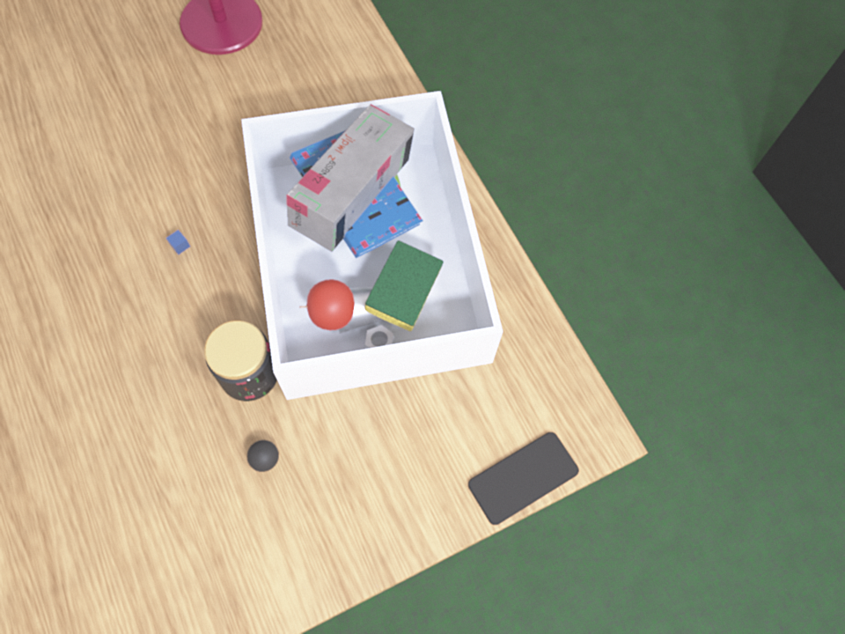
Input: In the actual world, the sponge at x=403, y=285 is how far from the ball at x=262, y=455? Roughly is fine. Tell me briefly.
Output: Around 30 cm.
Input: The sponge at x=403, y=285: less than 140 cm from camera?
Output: yes
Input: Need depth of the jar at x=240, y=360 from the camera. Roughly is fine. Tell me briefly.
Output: Looks like 97 cm.
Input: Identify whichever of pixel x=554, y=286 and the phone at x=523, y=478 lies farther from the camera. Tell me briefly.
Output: Pixel x=554, y=286, by depth.
